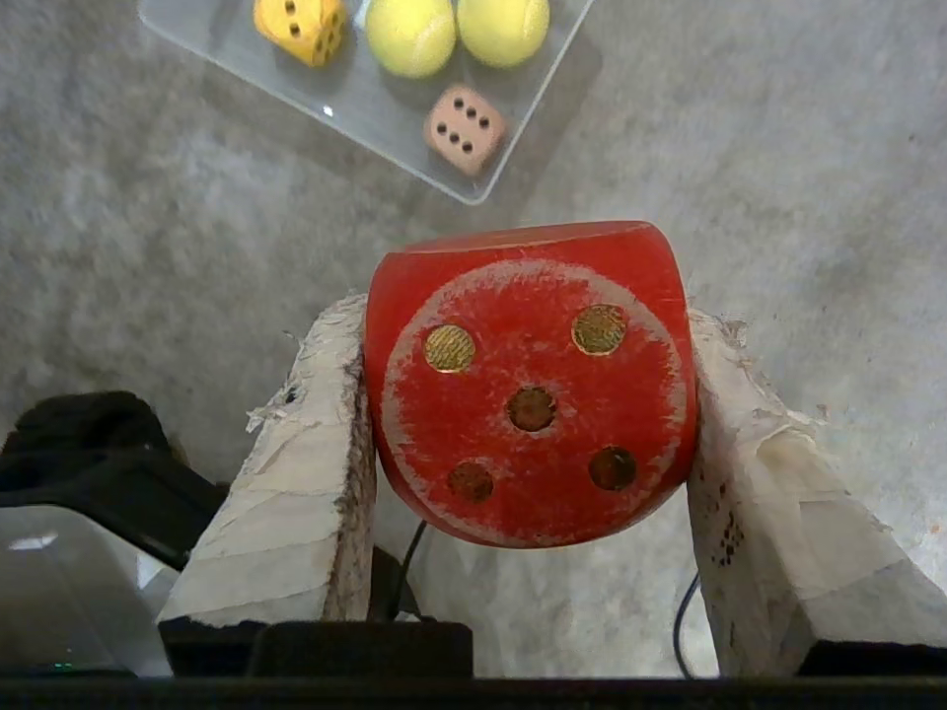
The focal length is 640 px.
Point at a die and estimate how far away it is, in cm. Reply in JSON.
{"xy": [466, 126], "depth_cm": 45.0}
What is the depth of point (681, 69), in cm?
48.0
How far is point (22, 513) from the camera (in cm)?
31.3
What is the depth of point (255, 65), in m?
0.494
